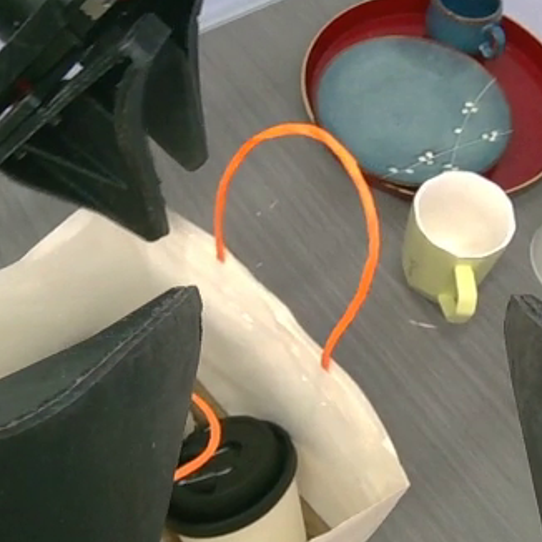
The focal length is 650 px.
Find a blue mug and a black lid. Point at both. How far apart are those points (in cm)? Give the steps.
Blue mug: at (464, 19), depth ≈ 70.9 cm
Black lid: at (246, 476), depth ≈ 38.0 cm
Gap across the image ≈ 41.7 cm
Depth gap = 70.9 − 38.0 = 32.9 cm
Straight-line distance = √(gap across the image² + depth gap²) = √(41.7² + 32.9²) = 53.1 cm
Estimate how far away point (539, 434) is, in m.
0.123
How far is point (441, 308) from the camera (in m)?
0.554
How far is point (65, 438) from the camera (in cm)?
8.3
